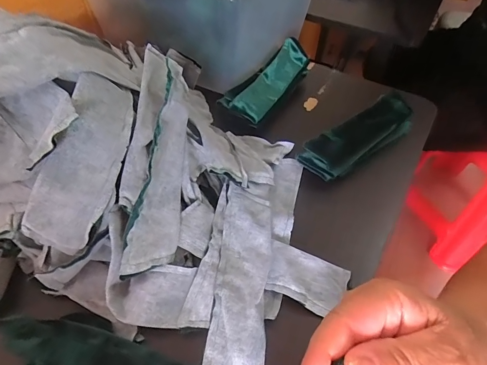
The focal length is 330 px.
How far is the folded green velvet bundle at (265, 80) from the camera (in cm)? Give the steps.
Opposite edges: (235, 114), (302, 47)
Actual span ≈ 13.8 cm
Span in the image = √((302 - 235)² + (114 - 47)²) = 95 px
Depth = focal length · actual span / span in the image = 330 · 13.8 / 95 = 47.9 cm
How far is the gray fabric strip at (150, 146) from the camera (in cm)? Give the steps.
Opposite edges: (148, 44), (132, 275)
Actual span ≈ 22.4 cm
Span in the image = √((148 - 132)² + (275 - 44)²) = 232 px
Depth = focal length · actual span / span in the image = 330 · 22.4 / 232 = 31.9 cm
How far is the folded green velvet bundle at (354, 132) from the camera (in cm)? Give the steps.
Opposite edges: (307, 169), (410, 107)
Actual span ≈ 15.3 cm
Span in the image = √((410 - 307)² + (169 - 107)²) = 120 px
Depth = focal length · actual span / span in the image = 330 · 15.3 / 120 = 42.1 cm
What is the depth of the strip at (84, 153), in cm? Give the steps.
Opposite edges: (117, 86), (50, 246)
Actual span ≈ 14.2 cm
Span in the image = √((117 - 50)² + (246 - 86)²) = 173 px
Depth = focal length · actual span / span in the image = 330 · 14.2 / 173 = 27.1 cm
